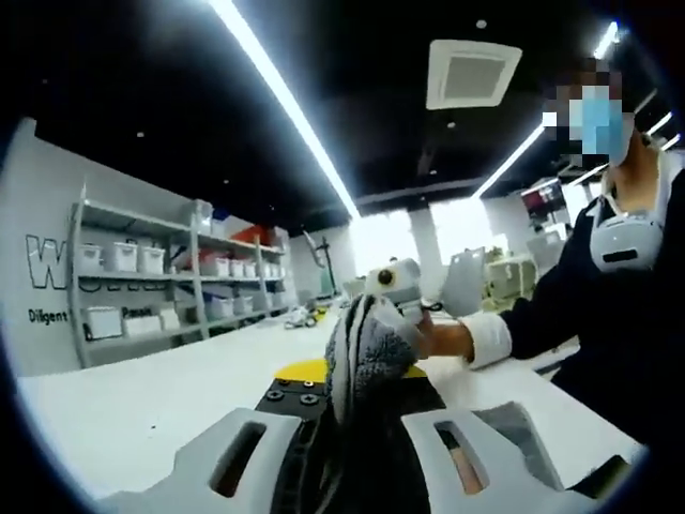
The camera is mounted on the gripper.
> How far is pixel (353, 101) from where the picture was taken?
6.9 feet
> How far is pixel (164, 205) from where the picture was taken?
7.7 feet
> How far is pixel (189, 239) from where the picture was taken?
8.0 feet
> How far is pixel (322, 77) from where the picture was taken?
5.5 feet
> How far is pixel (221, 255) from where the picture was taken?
11.3 feet
